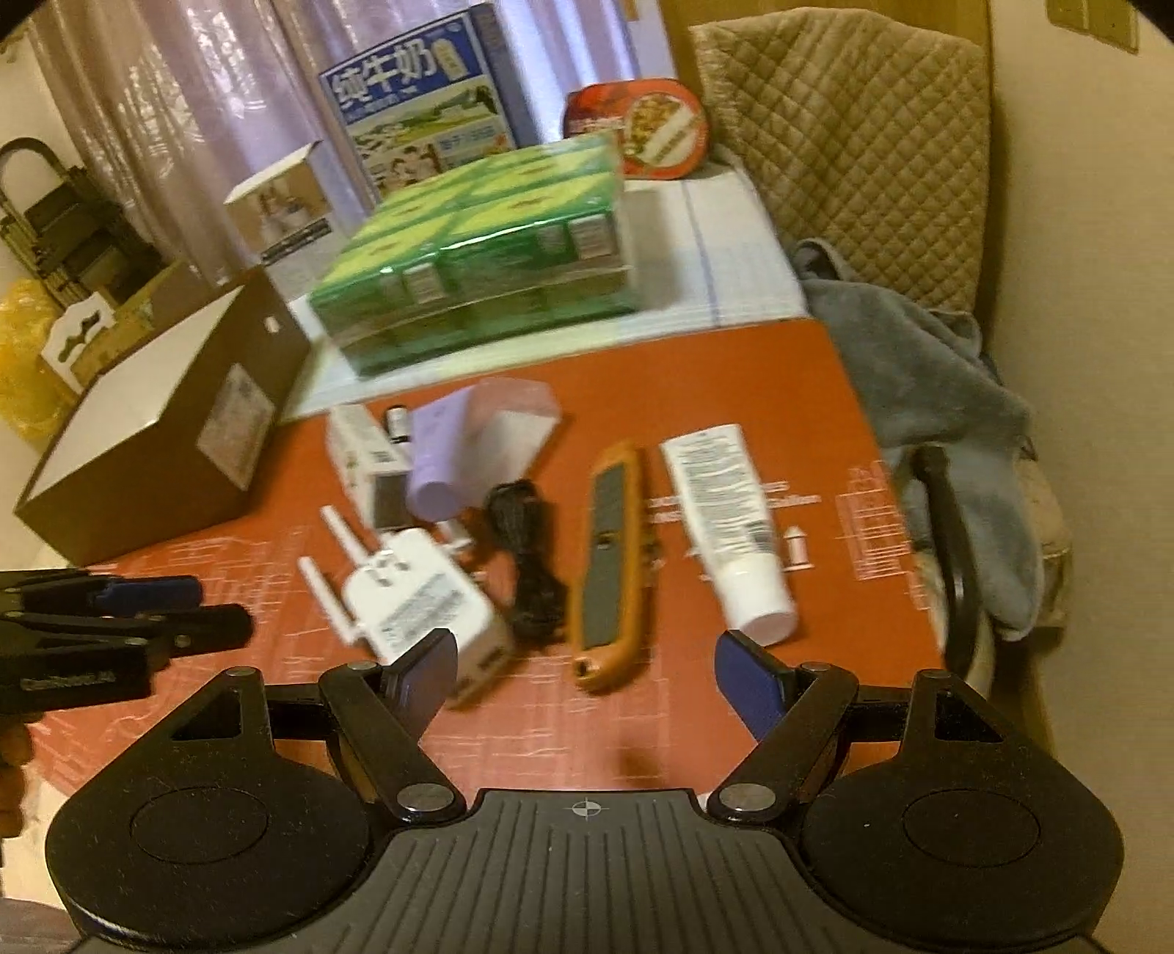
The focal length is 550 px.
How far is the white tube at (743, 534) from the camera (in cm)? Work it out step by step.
True span ≈ 3.9 cm
Edge pixels: (696, 549), (772, 526)
Span in the image = √((772 − 696)² + (549 − 526)²) = 79 px
Depth = focal length × true span ÷ span in the image = 550 × 3.9 ÷ 79 = 27.2 cm
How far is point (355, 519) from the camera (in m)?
0.360
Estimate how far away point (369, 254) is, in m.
0.417
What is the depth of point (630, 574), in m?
0.256
